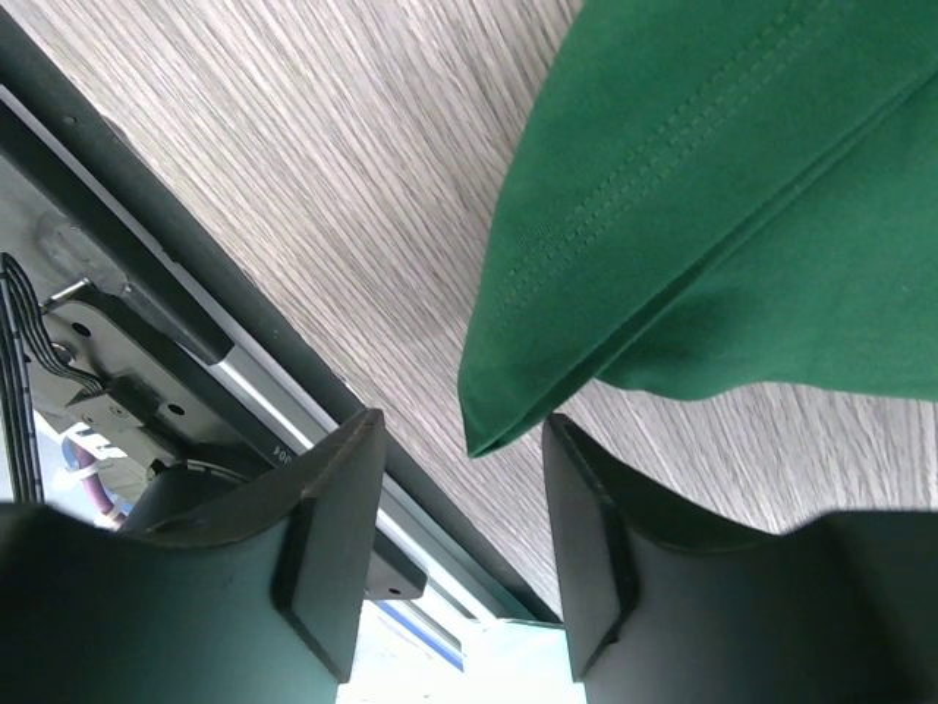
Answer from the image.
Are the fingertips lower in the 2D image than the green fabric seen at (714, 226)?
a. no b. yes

b. yes

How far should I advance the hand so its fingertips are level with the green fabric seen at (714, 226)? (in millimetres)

6 millimetres.

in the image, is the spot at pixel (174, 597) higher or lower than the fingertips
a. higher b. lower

b. lower

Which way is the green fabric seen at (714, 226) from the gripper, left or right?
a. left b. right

b. right

